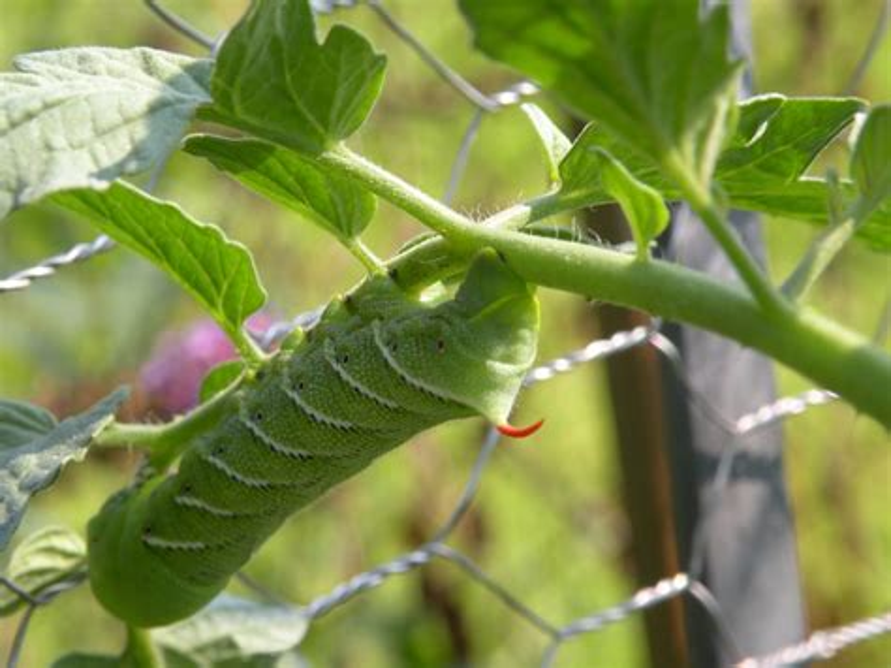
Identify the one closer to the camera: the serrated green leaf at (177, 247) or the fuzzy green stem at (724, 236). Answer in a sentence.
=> Between the serrated green leaf at (177, 247) and the fuzzy green stem at (724, 236), the lens is nearest to the fuzzy green stem.
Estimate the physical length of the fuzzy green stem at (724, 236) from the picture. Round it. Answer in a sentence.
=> End to end, the fuzzy green stem at (724, 236) spans about 1 in.
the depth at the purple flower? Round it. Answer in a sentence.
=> In camera coordinates, the purple flower has a depth of 21 in.
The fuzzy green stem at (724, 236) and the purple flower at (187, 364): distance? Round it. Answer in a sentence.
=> From the fuzzy green stem at (724, 236) to the purple flower at (187, 364) it is 11 in.
